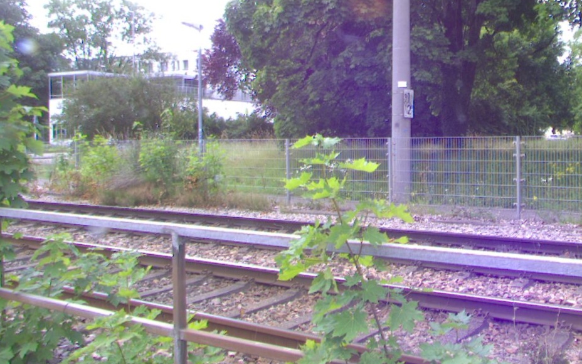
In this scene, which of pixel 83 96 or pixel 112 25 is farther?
pixel 112 25

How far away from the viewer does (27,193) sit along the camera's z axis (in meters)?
4.07

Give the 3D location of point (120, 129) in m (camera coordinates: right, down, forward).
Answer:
(-7.13, -2.21, 28.22)

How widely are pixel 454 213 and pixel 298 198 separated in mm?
3711

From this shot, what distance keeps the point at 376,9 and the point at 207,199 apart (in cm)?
580

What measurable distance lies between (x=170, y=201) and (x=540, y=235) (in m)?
8.65

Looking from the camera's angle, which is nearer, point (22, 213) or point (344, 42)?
point (22, 213)

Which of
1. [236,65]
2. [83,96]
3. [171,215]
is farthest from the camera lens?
[236,65]

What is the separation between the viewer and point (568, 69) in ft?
152

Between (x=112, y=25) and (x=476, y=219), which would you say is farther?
(x=112, y=25)

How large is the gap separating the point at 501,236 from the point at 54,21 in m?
75.4

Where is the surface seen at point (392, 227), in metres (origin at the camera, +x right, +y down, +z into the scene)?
(1.69, 0.74, 10.20)

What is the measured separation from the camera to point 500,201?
12.5 metres

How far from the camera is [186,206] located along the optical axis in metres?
14.2

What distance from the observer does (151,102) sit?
1128 inches

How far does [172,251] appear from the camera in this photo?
8.56 metres

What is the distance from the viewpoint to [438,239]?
28.2 feet

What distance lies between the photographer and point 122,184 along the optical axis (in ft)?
50.5

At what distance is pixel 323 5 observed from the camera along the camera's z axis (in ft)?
48.2

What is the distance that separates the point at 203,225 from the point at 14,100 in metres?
7.49

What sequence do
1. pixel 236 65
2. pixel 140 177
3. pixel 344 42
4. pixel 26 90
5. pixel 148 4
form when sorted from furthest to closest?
pixel 148 4
pixel 236 65
pixel 344 42
pixel 140 177
pixel 26 90

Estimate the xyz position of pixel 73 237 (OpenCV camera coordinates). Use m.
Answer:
(-3.27, 0.79, 10.40)

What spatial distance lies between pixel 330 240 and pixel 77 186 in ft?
32.0
